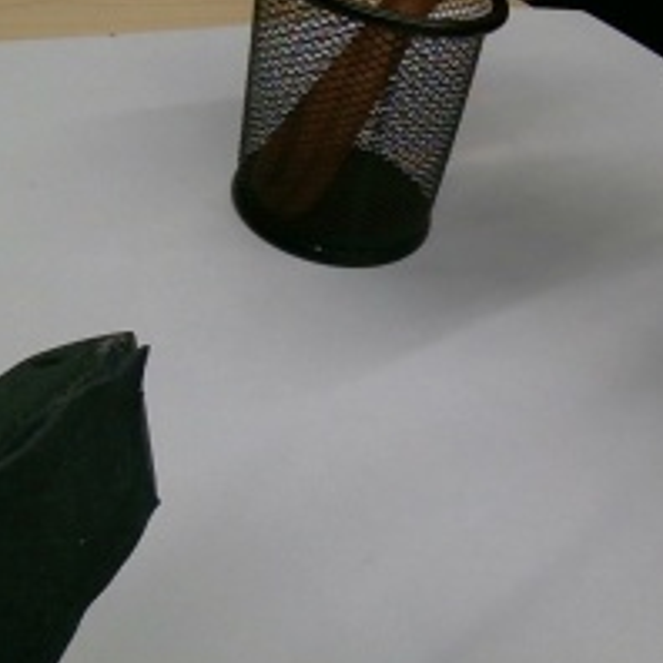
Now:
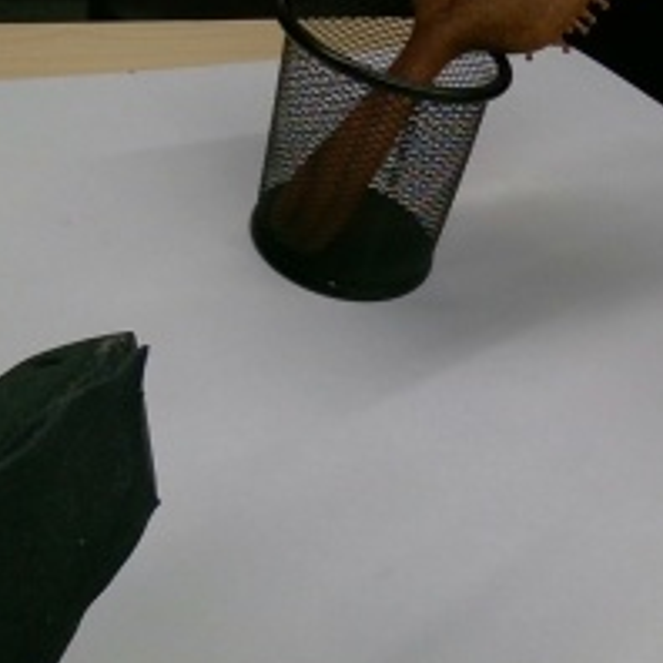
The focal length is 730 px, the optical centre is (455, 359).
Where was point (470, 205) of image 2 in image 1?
[467, 166]
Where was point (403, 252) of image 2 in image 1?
[394, 212]
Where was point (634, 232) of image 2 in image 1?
[641, 192]
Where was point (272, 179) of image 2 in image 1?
[252, 139]
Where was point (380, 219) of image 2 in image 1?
[368, 176]
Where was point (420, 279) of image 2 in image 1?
[416, 243]
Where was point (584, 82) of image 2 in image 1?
[580, 37]
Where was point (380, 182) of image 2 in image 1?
[367, 136]
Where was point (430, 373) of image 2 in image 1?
[426, 341]
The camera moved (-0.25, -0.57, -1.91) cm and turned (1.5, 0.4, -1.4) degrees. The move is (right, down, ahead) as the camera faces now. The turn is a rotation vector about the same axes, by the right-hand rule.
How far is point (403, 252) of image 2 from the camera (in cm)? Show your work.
Same point in image 1: (394, 212)
Lens distortion: small
With the camera's turn undone = (394, 212) rotated by (-1.5, -0.4, 1.4) degrees = (393, 230)
Disparity in y = 230 - 252 = -22 px
Pixels from centre = 230 - 359 = -129 px
Depth = (focal length * move down - pixels from centre * move ahead) / disparity = (730 * (-0.57) - (-129) * (-1.91)) / (-22) = (-416.1 - 246.39) / (-22) = -662.49 / (-22) = 30.1 cm
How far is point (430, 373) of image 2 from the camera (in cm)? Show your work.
Same point in image 1: (426, 341)
Lens distortion: small
With the camera's turn undone = (426, 341) rotated by (-1.5, -0.4, 1.4) degrees = (421, 359)
Disparity in y = 359 - 373 = -14 px
Pixels from centre = 359 - 359 = 0 px
Depth = (focal length * move down - pixels from centre * move ahead) / disparity = (730 * (-0.57) - 0 * (-1.91)) / (-14) = (-416.1 - 0) / (-14) = -416.1 / (-14) = 29.7 cm
